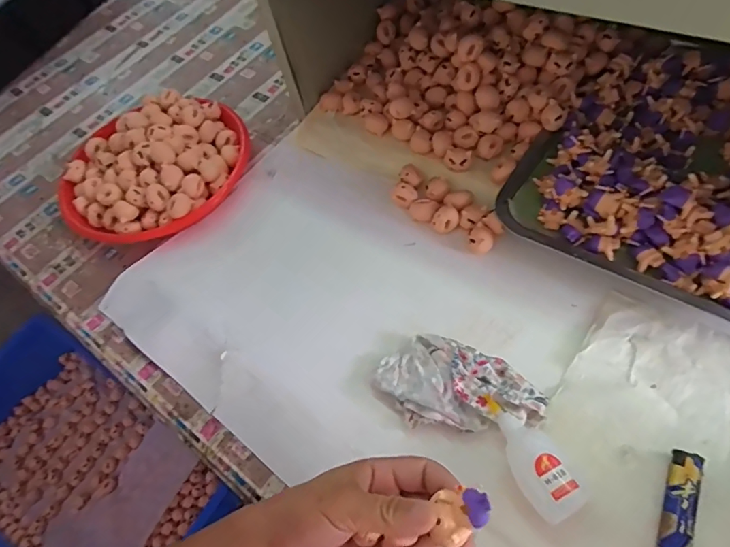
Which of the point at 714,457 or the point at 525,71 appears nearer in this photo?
the point at 714,457

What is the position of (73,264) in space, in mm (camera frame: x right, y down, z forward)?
(-347, -10, 569)

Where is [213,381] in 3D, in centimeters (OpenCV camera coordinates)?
(-14.2, 10.1, 44.8)

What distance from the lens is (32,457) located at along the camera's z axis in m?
1.022

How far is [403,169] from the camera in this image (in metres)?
0.539

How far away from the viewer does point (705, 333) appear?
1.335 ft

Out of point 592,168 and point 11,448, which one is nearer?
point 592,168

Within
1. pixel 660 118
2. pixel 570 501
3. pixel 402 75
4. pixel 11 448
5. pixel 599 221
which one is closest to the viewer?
pixel 570 501

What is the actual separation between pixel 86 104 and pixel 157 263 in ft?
1.281

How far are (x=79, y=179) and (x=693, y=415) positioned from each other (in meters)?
0.703

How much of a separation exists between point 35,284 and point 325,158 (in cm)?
37.8

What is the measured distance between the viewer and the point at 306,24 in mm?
570

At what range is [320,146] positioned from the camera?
23.26 inches

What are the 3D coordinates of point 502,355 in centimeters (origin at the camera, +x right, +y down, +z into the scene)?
(12.2, 7.3, 42.5)

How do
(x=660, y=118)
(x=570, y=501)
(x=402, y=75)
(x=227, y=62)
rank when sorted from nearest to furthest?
(x=570, y=501), (x=660, y=118), (x=402, y=75), (x=227, y=62)

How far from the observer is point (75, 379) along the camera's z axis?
43.62 inches

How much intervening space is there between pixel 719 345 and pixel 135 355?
0.541 meters

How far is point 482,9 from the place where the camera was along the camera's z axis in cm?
55.8

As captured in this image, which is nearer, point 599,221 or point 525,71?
point 599,221

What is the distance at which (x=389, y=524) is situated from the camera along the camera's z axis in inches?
10.80

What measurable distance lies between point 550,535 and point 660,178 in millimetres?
318

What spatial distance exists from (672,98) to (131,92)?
0.730 meters

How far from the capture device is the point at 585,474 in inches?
14.19
